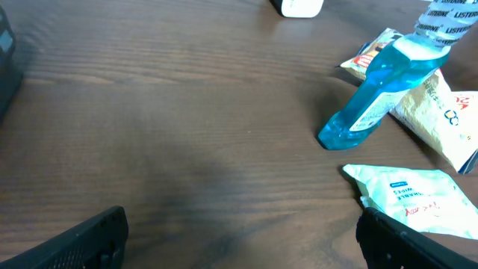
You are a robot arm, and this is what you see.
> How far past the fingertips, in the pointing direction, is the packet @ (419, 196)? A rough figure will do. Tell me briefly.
Close to 11 cm.
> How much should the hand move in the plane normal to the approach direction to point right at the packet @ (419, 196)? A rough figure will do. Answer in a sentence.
It's 17 cm right and 8 cm down.
